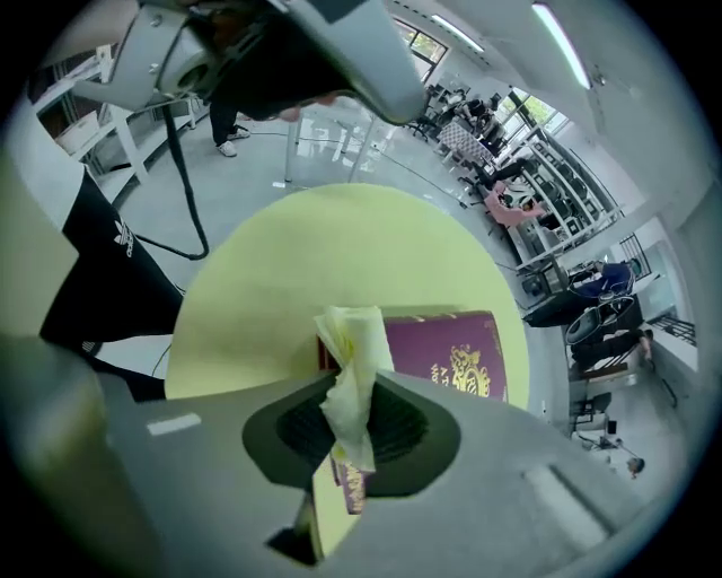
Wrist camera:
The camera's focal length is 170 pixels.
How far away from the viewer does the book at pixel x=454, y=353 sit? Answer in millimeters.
147 mm
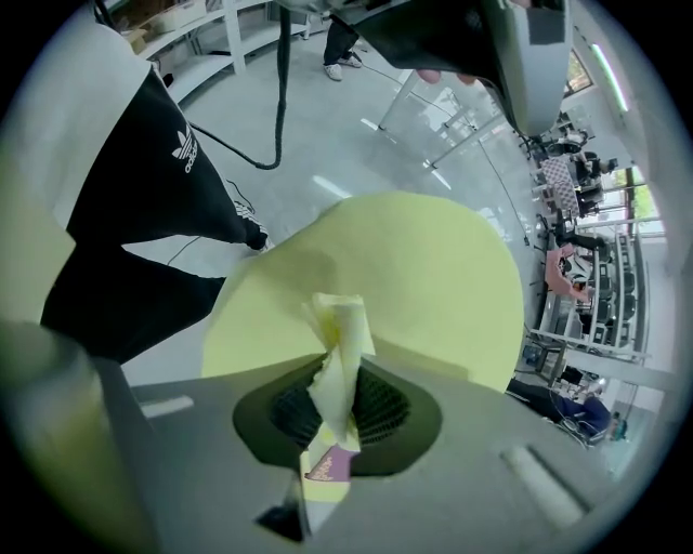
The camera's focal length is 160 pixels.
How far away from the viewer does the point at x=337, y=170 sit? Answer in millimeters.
882 mm
